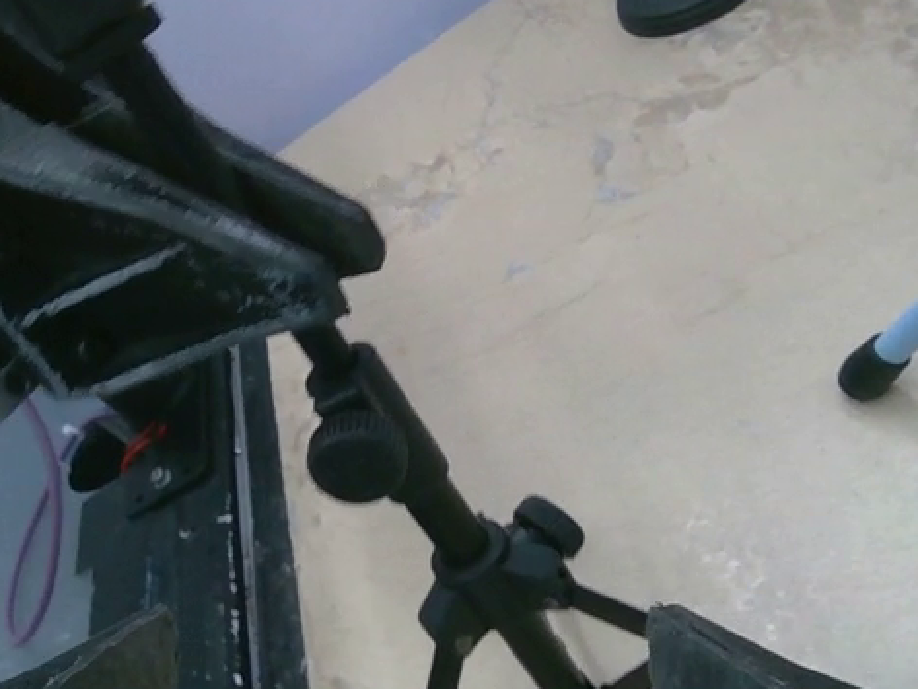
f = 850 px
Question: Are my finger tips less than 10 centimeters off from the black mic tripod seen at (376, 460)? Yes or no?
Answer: Yes

